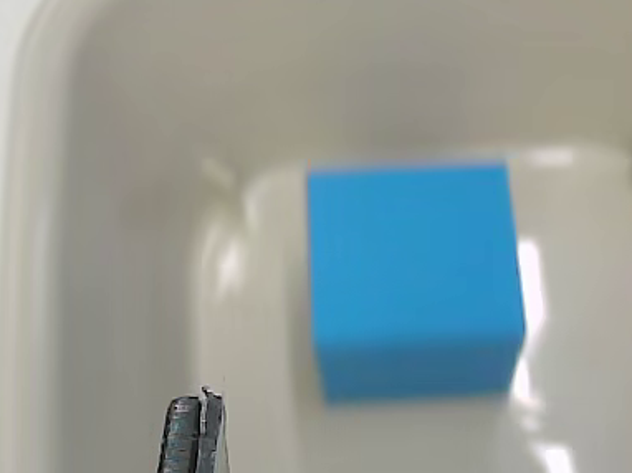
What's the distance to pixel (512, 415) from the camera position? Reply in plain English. Somewhere near 0.281 metres.
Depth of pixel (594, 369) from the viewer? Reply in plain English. I'd estimate 0.286 metres.
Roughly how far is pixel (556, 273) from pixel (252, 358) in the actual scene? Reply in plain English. About 0.083 metres, straight-line.
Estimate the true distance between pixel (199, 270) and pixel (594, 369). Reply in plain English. About 0.107 metres.
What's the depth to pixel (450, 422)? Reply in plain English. Pixel (450, 422) sits about 0.282 metres away.
